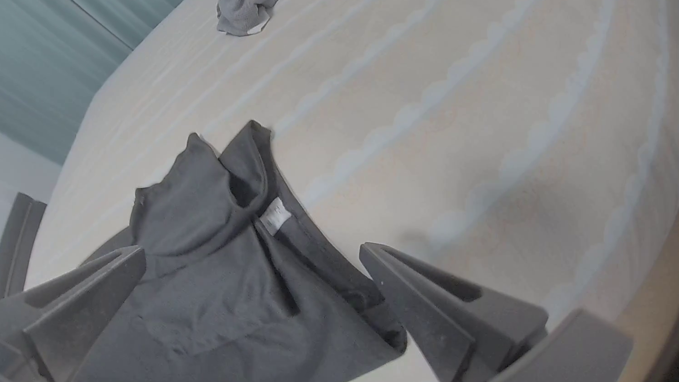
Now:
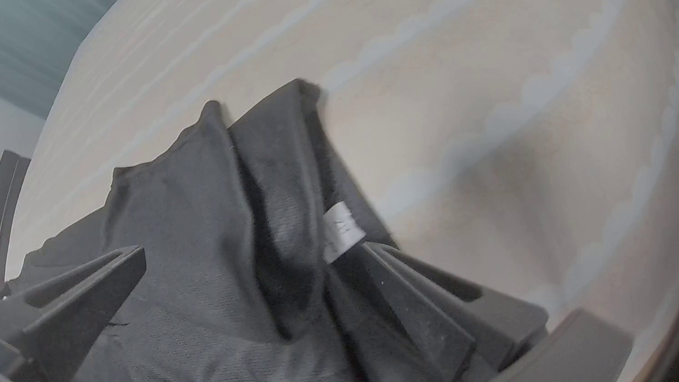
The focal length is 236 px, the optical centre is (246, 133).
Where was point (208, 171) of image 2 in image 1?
[204, 188]
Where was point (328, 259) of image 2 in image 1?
[271, 232]
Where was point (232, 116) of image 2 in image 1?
[218, 150]
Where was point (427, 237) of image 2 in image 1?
[328, 213]
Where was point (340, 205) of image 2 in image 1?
[277, 198]
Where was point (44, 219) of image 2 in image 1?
[68, 247]
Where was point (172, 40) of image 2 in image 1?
[179, 98]
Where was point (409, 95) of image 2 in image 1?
[322, 131]
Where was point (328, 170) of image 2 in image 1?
[273, 179]
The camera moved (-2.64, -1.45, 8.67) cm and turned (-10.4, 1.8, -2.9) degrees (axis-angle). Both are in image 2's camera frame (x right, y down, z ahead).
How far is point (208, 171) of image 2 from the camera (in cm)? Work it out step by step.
Same point in image 1: (204, 188)
Lens distortion: small
Without the rotation = (204, 188) rotated by (10.4, -1.8, 2.9) degrees = (196, 142)
Parallax in y = 142 - 171 = -29 px
Pixels from centre = 142 - 133 = 9 px
Depth = (focal length * move down - pixels from centre * move ahead) / parallax = (236 * (-1.45) - 9 * 8.67) / (-29) = (-342.2 - 78.03) / (-29) = -420.23 / (-29) = 14.5 cm
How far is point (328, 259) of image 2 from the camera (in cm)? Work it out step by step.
Same point in image 1: (271, 232)
Lens distortion: too large to triangulate
Depth ≈ 9.8 cm
